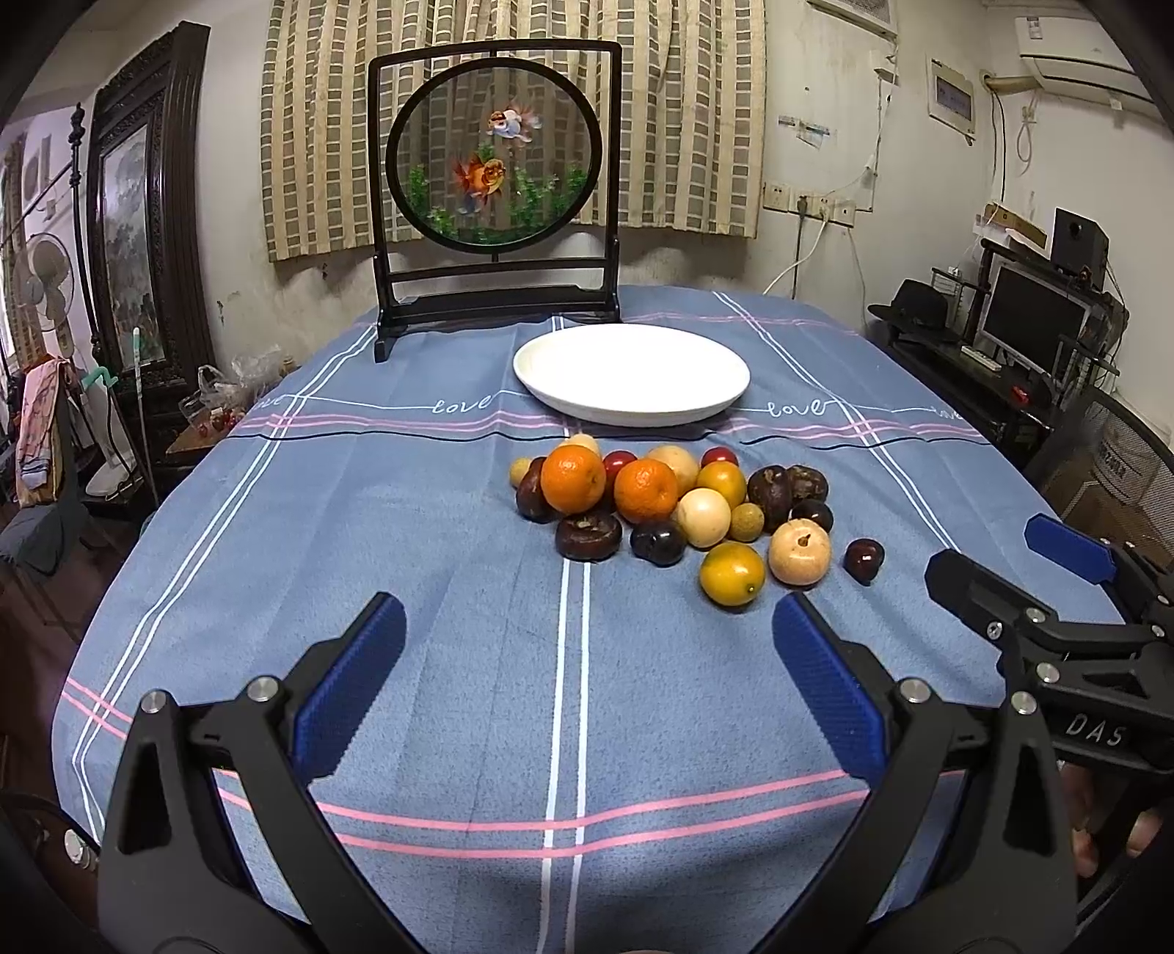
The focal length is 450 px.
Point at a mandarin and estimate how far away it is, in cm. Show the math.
Position in the image: (572, 478)
Endpoints: (573, 444), (573, 514)
Span in pixels = 514 - 444 = 70 px
Actual span ~ 4.5 cm
Distance = focal length * actual span / span in pixels = 450 * 4.5 / 70 = 28.9 cm
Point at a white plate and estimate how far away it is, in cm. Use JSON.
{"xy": [625, 376], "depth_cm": 51.1}
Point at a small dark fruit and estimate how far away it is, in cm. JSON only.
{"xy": [866, 555], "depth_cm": 26.1}
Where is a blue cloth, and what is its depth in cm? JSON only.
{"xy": [548, 687], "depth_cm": 20.9}
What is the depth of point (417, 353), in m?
0.574
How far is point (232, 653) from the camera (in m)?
0.200
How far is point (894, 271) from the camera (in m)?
1.201
